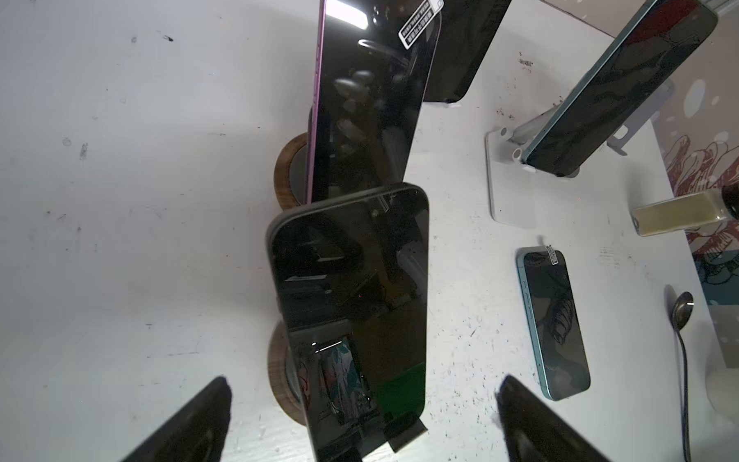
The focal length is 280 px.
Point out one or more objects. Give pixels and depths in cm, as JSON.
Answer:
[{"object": "wooden stand", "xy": [279, 374], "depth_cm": 19.6}, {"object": "purple phone", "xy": [366, 98], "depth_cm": 16.4}, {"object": "black phone", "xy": [350, 298], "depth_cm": 12.0}]

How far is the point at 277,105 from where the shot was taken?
250mm

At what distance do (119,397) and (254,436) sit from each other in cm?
8.7

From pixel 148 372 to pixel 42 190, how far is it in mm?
129

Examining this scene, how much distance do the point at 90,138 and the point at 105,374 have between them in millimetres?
149

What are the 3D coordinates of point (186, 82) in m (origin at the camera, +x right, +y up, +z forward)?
(-0.150, 0.115, 0.223)

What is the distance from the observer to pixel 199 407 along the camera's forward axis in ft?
0.25

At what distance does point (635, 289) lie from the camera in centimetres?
40.4

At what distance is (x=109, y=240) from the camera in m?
0.18

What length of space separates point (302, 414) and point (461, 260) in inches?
7.76

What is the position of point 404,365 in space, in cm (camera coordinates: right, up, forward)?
(1.9, -6.9, 15.2)

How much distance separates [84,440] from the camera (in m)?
0.15

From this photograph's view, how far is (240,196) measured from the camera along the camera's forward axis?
0.22 meters

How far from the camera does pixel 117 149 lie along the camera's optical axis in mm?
193

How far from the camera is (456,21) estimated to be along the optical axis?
0.715ft

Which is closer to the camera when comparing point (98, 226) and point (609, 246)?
point (98, 226)

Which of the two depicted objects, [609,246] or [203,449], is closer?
[203,449]

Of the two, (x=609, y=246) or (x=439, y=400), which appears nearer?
(x=439, y=400)
